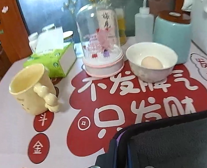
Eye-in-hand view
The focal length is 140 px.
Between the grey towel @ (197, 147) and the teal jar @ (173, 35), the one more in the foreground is the grey towel.
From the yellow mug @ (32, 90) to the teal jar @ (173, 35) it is 33 cm.
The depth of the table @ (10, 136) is 25 cm.
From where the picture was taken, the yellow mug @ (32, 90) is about 23 cm away.
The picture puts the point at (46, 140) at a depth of 23 cm.
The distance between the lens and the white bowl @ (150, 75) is 26 cm.
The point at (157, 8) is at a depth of 43 cm.
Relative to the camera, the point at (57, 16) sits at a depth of 47 cm.
